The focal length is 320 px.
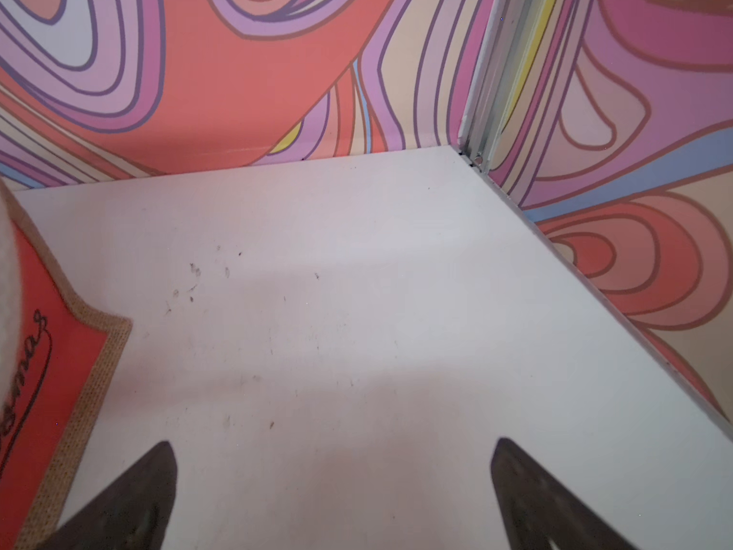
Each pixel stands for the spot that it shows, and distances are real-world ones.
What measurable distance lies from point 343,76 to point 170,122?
8.17 inches

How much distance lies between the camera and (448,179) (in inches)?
14.60

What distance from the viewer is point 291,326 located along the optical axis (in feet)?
0.743

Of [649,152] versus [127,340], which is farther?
[649,152]

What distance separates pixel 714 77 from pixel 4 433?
0.446 m

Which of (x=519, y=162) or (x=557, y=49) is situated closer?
(x=557, y=49)

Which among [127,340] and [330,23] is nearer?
[127,340]

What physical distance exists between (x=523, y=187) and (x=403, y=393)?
0.307 metres

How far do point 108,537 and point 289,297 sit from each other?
0.606 ft

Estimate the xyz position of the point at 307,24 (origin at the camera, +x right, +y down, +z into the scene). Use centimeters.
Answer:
(-6.3, -24.6, 33.5)

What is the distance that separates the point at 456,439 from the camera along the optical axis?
0.186m

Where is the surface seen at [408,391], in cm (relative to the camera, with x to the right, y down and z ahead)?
(2.4, 6.7, 20.2)

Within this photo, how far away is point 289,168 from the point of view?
0.372m

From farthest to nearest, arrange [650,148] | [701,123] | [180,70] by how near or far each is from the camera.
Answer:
1. [180,70]
2. [650,148]
3. [701,123]

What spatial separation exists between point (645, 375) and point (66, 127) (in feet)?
1.843

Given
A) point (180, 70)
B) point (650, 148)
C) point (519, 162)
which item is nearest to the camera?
point (650, 148)

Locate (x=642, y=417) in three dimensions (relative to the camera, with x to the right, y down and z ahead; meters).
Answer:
(0.159, 0.077, 0.205)

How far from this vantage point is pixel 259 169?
1.202ft

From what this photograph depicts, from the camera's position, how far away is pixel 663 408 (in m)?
0.210

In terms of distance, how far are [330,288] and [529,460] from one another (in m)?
0.186

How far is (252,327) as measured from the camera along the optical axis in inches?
8.78

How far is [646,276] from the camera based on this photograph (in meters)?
0.283

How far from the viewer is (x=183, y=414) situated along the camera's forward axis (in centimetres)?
18.0
